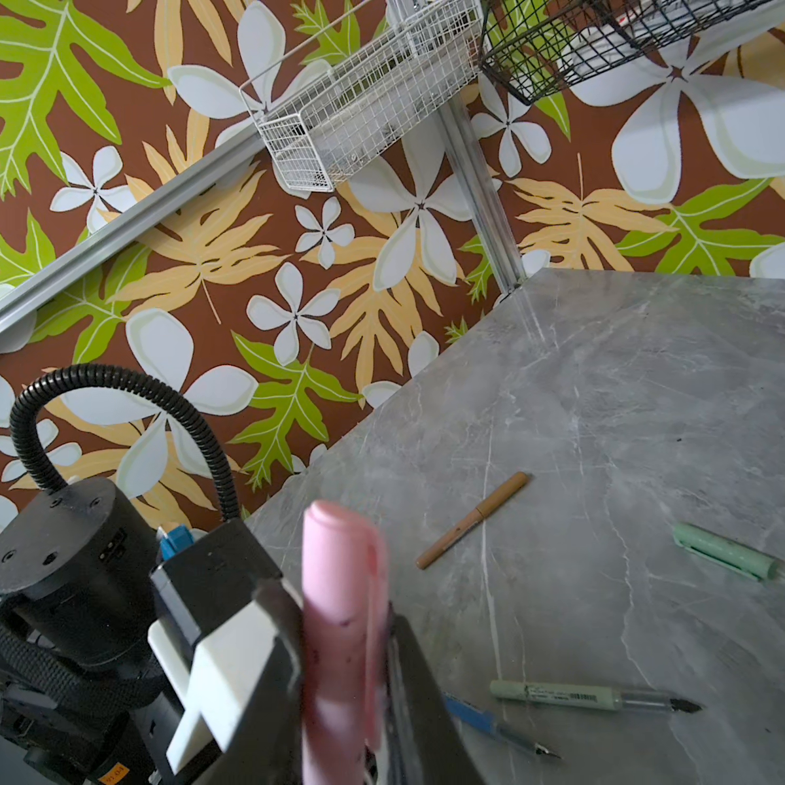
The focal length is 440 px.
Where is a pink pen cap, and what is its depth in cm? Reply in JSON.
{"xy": [343, 543], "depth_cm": 8.0}
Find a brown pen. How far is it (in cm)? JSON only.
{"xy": [517, 481], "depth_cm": 44.3}
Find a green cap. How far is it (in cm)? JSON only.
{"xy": [731, 554], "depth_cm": 30.0}
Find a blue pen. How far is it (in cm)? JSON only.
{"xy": [482, 721], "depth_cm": 30.9}
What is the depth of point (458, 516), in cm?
46.4
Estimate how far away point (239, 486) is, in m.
0.73
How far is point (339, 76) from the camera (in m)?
0.61
